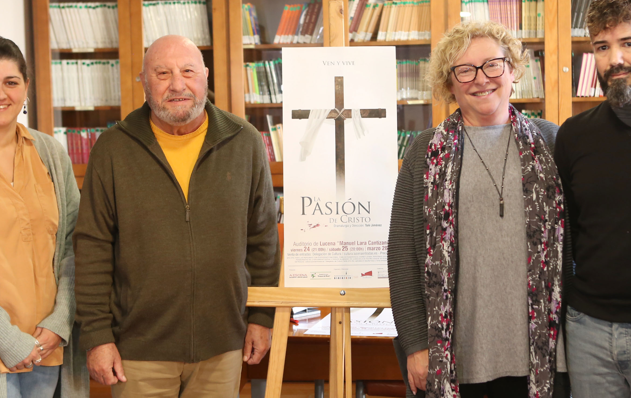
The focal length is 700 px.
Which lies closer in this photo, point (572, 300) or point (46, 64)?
point (572, 300)

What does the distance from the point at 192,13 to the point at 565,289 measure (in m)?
2.96

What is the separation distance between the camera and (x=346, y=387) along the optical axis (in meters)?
2.00

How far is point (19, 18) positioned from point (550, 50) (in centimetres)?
304

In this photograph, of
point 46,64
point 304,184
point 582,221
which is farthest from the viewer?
point 46,64

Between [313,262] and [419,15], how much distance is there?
2380 mm

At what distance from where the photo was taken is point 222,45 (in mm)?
4024

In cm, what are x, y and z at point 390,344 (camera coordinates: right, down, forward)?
(26, 51, 245)

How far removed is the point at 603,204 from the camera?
161 centimetres

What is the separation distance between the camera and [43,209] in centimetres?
195

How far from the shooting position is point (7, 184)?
1.92 m

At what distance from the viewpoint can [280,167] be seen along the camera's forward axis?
4.06 meters

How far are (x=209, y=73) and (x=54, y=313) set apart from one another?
224cm

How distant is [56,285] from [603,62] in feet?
5.08

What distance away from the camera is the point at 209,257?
6.12 ft

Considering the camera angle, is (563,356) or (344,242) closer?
(563,356)

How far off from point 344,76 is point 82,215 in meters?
0.81

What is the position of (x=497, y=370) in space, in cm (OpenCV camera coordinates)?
(44, 42, 168)

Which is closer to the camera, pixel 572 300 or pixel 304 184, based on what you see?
pixel 572 300

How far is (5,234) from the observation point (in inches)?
73.9

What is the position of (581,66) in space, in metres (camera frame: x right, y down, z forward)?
(1.49, -0.74, 3.93)

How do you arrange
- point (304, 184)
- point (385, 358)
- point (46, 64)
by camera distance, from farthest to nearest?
1. point (46, 64)
2. point (385, 358)
3. point (304, 184)

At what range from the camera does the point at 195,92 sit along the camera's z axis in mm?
1900
